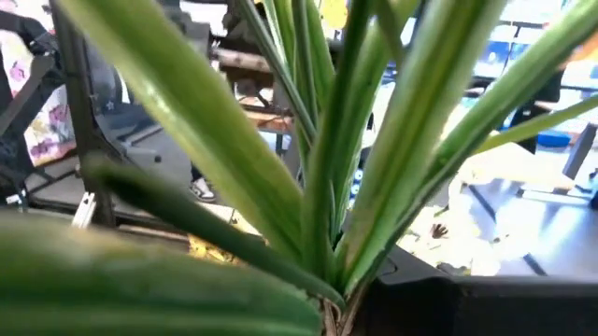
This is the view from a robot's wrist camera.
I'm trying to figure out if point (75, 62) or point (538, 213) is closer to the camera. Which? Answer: point (75, 62)
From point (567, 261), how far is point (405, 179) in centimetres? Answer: approx. 273cm
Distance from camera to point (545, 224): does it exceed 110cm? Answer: yes
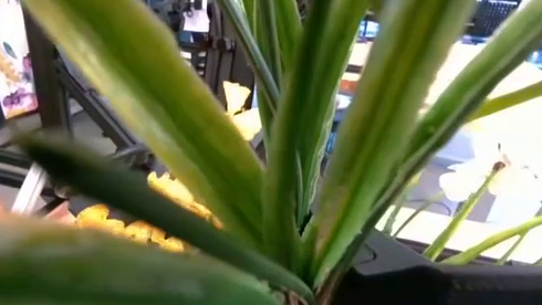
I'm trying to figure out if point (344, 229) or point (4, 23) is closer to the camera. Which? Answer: point (344, 229)
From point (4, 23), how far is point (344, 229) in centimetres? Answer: approx. 298cm
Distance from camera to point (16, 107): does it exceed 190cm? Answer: yes
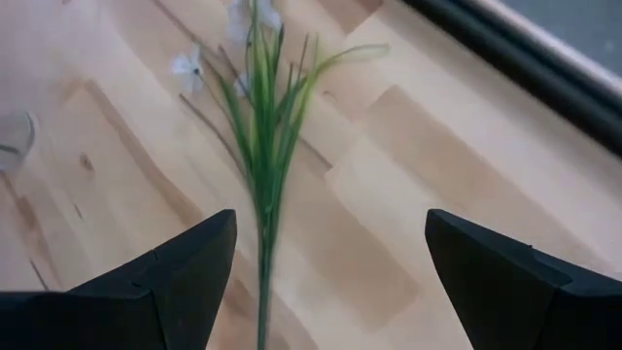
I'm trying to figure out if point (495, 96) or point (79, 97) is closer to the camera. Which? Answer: point (495, 96)
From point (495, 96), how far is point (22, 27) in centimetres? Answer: approx. 46cm
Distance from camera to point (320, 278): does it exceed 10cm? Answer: yes
